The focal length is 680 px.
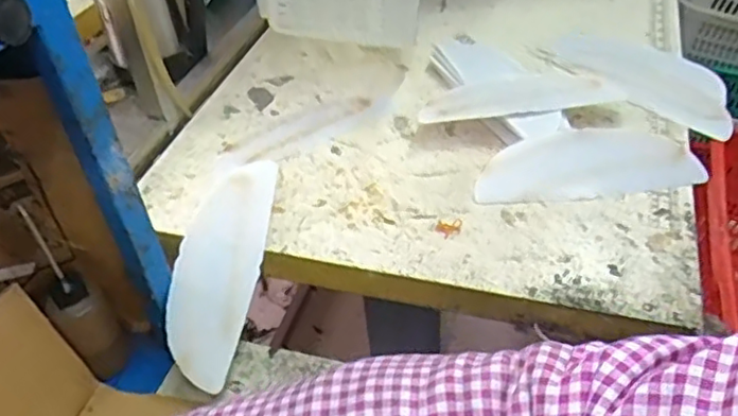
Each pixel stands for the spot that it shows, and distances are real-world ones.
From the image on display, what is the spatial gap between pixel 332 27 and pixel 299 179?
22.7 centimetres

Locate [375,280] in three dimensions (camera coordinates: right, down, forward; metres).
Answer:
(0.006, 0.064, 0.595)

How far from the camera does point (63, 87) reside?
0.441m

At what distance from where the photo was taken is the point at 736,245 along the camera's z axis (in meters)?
1.084

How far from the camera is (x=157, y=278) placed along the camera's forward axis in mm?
574

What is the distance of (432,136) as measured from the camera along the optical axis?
2.383ft

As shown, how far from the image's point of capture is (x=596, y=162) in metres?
0.649

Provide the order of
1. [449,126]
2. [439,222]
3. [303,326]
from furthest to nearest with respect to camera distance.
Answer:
[303,326], [449,126], [439,222]

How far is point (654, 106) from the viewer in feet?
2.416

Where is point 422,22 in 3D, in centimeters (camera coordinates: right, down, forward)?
(7.1, -24.6, 90.4)

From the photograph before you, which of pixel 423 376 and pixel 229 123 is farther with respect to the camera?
pixel 229 123

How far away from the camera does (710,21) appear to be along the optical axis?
1.348 meters

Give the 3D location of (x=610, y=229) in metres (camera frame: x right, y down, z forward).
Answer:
(0.217, 0.020, 0.611)

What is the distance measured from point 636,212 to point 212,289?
388mm

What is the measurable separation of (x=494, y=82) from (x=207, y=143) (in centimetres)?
32.2

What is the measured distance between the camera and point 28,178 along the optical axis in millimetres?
529

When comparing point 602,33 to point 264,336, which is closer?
point 602,33

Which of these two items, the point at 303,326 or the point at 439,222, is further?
the point at 303,326

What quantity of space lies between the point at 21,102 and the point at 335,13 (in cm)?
40.3

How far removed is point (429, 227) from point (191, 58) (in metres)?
0.432

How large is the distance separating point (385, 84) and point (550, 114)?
20.9 cm

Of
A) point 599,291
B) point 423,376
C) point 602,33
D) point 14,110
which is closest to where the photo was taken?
point 423,376

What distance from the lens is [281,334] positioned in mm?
1480
